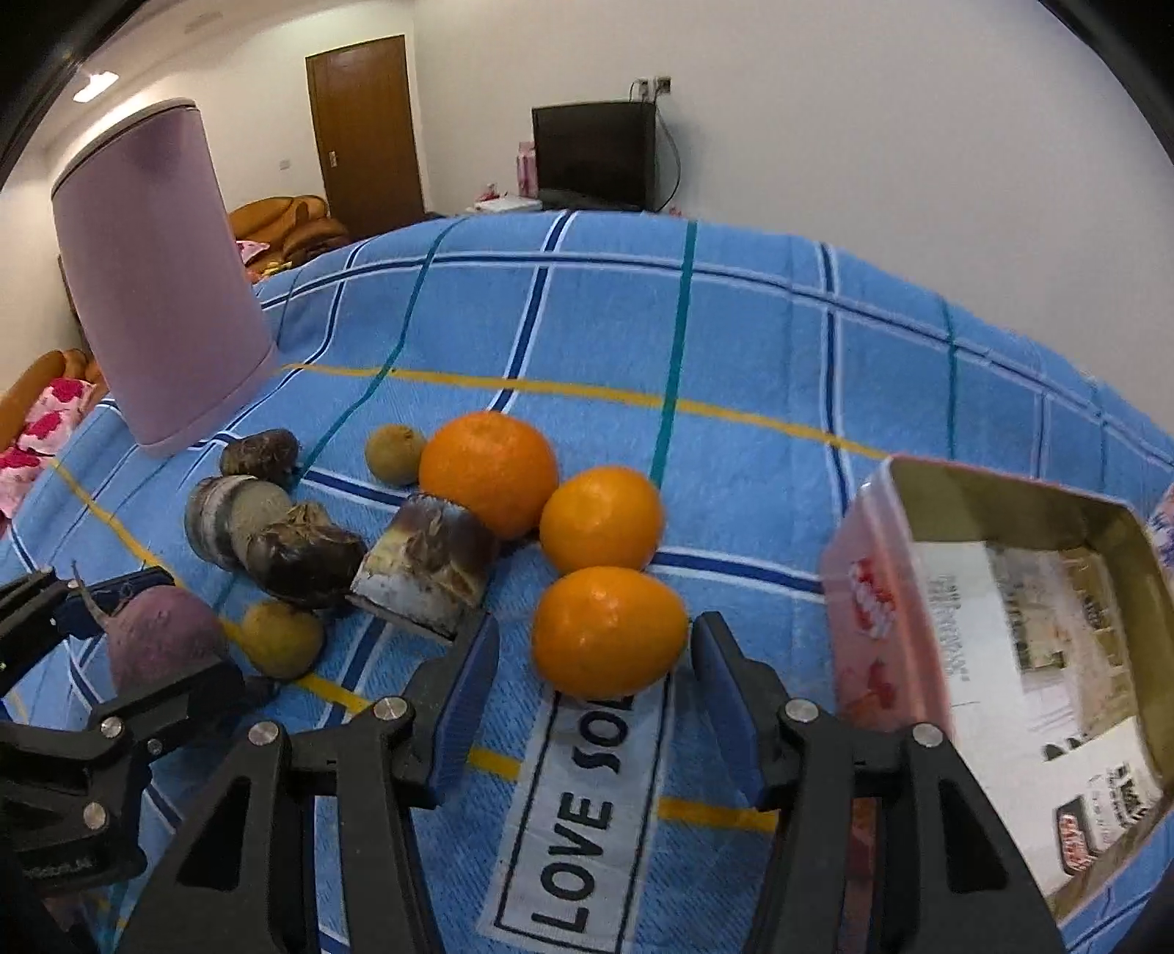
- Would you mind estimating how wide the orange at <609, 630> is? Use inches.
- About 1.6 inches across.
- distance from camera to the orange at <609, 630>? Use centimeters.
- 10.3 centimeters from the camera.
